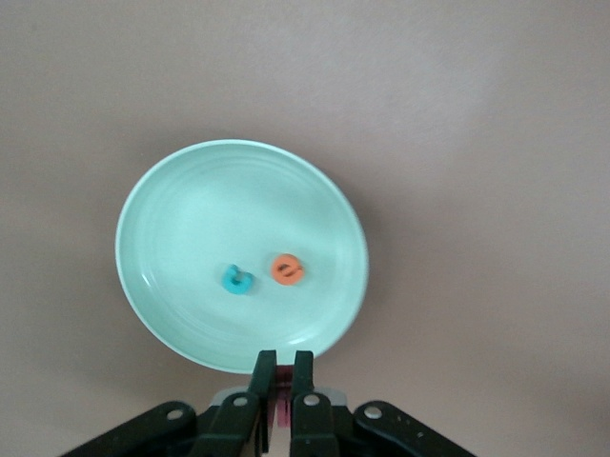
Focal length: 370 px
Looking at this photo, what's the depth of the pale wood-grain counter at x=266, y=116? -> I can't answer that: there isn't a pale wood-grain counter in the photo.
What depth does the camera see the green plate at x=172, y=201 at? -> 0.293 m, roughly.
